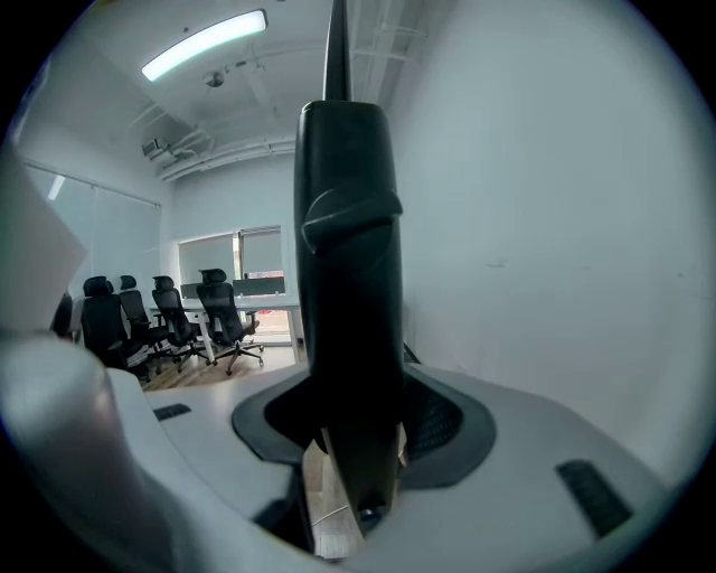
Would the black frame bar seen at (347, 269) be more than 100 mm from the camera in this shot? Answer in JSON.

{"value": false}

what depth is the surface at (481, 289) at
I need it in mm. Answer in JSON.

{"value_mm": 786}

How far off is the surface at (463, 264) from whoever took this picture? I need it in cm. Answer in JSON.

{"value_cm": 91.9}

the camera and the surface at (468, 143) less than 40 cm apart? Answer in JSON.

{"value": false}

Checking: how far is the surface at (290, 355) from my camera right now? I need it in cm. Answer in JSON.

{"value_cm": 207.1}

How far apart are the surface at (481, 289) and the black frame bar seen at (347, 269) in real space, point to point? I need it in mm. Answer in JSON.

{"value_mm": 971}

